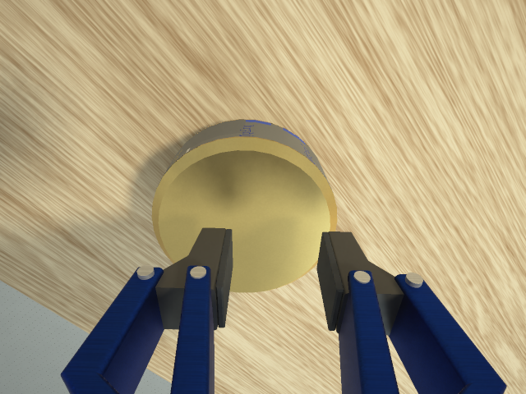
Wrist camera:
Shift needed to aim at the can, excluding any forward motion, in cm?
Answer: 1.1 cm left and 0.7 cm up.
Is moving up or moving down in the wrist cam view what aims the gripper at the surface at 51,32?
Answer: Up.
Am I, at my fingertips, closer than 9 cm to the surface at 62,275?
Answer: no
